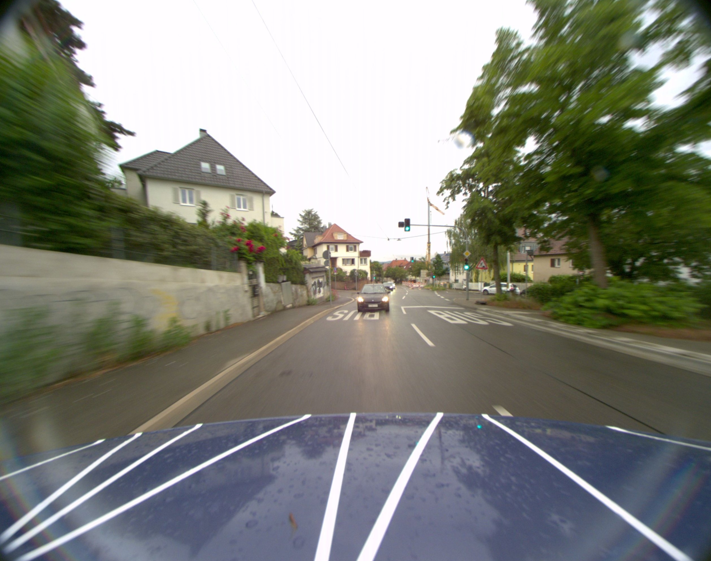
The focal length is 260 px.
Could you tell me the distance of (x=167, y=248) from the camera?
6.24m

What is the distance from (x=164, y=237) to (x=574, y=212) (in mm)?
12014

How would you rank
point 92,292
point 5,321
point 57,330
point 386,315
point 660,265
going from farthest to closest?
1. point 660,265
2. point 386,315
3. point 92,292
4. point 57,330
5. point 5,321

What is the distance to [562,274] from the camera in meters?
27.8

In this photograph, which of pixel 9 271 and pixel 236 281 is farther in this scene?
pixel 236 281

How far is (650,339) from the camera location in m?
6.55

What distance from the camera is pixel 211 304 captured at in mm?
7706

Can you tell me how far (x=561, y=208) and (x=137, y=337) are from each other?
12.2 m

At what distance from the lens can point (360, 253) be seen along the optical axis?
5416 cm

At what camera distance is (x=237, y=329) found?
8.68m

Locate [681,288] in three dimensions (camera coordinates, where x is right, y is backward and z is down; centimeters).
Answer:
(1278, -1017, 31)

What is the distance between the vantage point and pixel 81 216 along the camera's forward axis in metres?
4.11

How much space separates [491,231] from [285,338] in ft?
44.6

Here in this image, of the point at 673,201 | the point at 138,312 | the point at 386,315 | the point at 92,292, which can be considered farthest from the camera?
the point at 386,315

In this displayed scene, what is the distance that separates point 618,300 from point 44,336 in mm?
12600

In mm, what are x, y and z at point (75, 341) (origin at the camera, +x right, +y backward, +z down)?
(-4362, -3948, 958)

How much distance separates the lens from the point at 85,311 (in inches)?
168

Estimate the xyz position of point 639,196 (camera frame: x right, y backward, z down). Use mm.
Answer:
(8966, -8235, -2653)

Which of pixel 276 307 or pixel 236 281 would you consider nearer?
pixel 236 281

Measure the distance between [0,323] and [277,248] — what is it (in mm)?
10360

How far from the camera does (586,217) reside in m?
8.69

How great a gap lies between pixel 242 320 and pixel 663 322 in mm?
12933

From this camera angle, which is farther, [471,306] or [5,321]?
[471,306]
